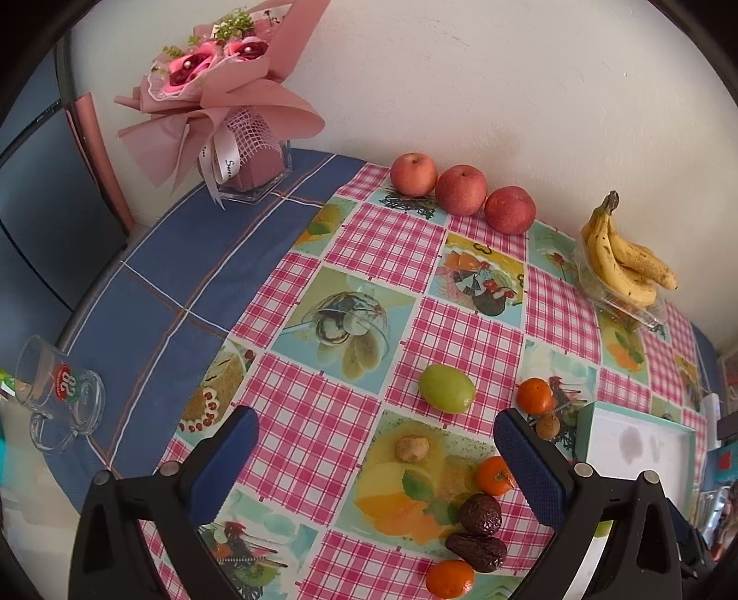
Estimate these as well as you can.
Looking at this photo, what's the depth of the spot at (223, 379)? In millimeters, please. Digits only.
247
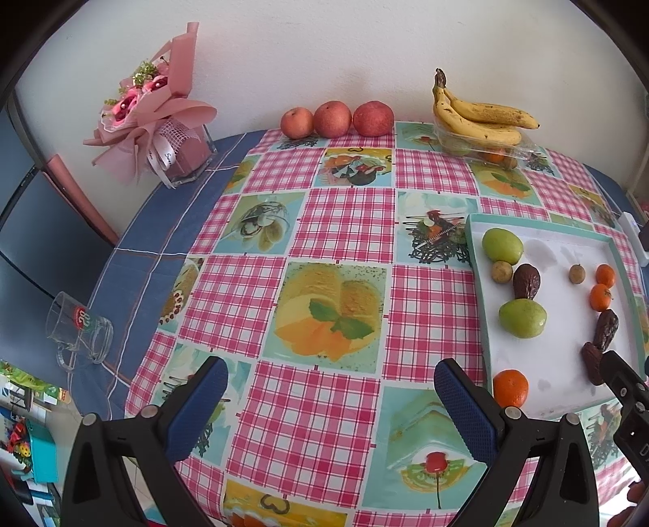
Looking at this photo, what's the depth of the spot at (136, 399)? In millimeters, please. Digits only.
221
